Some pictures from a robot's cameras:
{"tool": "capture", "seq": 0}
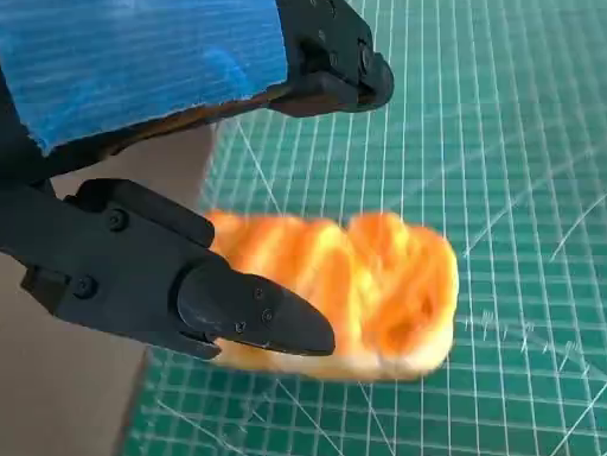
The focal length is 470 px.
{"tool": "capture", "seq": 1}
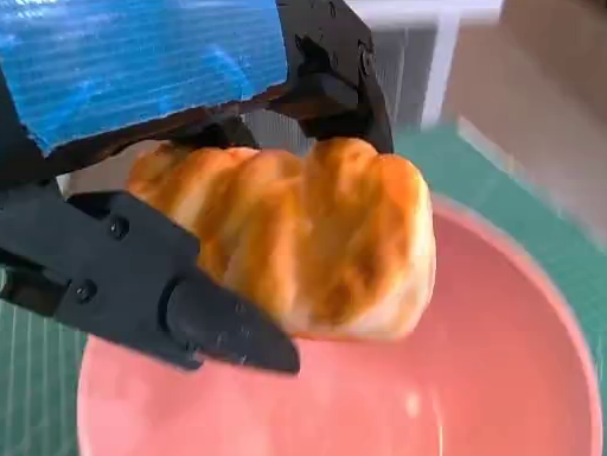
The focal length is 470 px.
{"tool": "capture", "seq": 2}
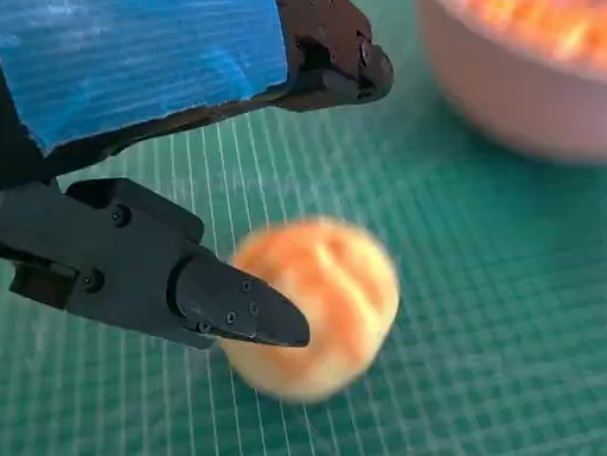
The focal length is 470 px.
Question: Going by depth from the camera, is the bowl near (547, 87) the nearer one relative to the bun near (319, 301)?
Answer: No

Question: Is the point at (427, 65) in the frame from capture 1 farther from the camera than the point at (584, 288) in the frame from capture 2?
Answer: Yes

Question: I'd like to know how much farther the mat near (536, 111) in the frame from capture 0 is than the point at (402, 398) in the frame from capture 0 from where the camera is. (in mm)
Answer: 63

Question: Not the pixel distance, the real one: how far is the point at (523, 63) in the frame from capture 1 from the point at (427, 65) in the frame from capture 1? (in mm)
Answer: 916

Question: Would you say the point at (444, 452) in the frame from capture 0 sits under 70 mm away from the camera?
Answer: No

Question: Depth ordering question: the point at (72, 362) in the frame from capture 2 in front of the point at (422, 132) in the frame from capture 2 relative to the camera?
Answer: Yes

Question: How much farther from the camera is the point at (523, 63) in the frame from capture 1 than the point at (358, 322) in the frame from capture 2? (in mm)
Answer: 1575

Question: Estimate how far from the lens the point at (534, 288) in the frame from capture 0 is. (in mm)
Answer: 195

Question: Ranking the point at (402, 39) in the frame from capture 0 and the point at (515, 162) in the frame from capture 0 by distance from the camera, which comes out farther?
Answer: point at (402, 39) in the frame from capture 0

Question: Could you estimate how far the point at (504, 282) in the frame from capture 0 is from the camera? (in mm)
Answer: 199

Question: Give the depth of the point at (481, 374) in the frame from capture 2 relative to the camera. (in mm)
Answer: 207

